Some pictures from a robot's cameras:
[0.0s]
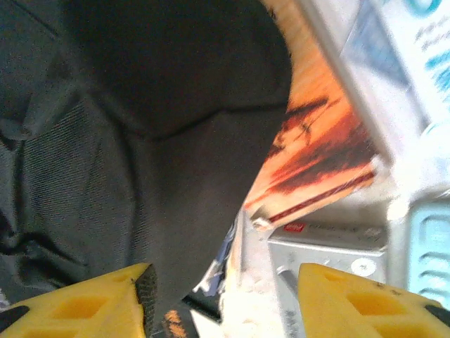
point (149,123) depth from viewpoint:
13 centimeters
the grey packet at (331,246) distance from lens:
20 centimeters
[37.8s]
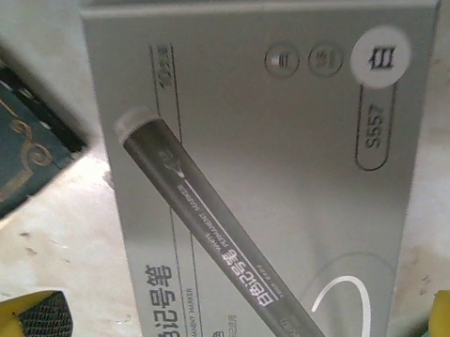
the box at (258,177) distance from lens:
10 centimeters
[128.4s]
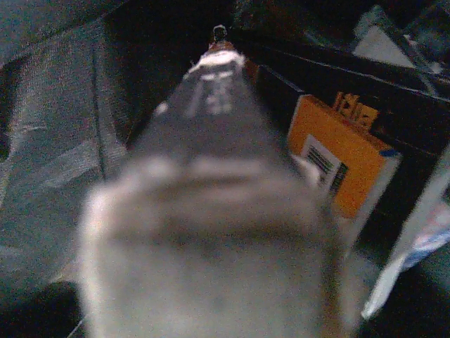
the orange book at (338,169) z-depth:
14 centimeters
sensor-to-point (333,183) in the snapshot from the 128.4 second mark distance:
14 centimeters
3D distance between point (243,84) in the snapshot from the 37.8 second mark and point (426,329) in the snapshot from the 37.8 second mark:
14 centimeters
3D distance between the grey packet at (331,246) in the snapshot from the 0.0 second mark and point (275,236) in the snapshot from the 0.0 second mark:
4 centimeters
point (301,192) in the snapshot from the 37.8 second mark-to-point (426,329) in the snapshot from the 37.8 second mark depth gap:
6 centimeters
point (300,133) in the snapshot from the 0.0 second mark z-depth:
19 centimeters
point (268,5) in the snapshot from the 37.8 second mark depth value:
8 centimeters
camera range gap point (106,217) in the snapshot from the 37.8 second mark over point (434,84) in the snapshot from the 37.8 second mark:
3 centimeters
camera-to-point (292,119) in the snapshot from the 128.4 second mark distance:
17 centimeters
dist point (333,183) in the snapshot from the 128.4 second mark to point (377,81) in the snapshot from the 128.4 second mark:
5 centimeters
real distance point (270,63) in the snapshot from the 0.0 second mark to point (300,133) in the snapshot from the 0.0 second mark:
5 centimeters
